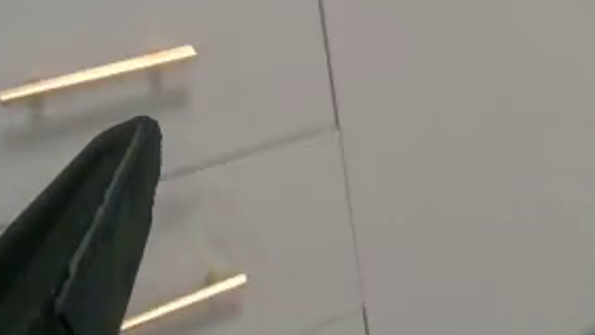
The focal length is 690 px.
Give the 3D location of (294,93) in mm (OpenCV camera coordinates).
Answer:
(-1, -71, 668)

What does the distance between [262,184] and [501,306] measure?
43.6cm

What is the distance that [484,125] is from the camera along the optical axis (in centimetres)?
79.7

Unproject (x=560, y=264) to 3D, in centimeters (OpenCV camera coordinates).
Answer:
(37.9, 14.1, 96.3)

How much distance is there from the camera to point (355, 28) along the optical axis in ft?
2.202

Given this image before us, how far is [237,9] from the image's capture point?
0.611m

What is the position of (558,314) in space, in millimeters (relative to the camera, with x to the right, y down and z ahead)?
(392, 222, 1003)

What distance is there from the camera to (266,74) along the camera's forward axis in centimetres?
64.9

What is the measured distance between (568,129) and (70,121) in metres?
0.604

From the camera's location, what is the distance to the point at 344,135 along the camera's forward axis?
714 millimetres

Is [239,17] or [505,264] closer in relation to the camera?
[239,17]

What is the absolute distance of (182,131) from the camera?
2.076 ft

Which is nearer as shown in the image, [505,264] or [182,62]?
[182,62]

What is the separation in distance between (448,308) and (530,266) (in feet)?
0.469

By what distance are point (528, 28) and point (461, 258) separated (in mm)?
297

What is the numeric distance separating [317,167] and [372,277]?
6.76 inches

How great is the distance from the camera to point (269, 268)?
73.2 cm

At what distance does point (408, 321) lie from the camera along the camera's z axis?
2.817ft

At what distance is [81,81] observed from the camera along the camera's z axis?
1.855 ft

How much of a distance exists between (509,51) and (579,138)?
19.6 centimetres
